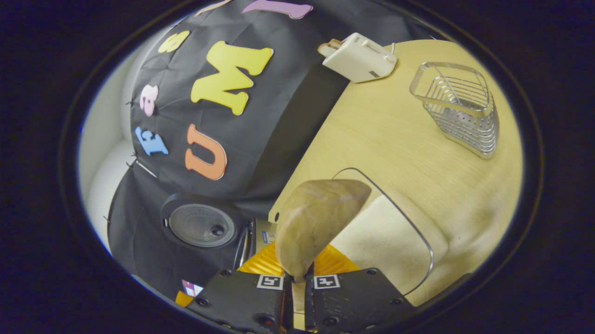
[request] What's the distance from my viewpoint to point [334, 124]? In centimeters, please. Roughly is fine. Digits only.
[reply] 54
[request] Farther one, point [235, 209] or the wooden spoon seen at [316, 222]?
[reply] point [235, 209]
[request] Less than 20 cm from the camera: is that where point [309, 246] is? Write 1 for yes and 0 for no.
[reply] 1
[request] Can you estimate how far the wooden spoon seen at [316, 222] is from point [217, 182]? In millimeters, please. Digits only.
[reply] 909
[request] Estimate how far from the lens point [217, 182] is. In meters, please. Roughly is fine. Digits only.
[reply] 0.85
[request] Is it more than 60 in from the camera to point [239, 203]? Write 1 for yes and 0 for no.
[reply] 0
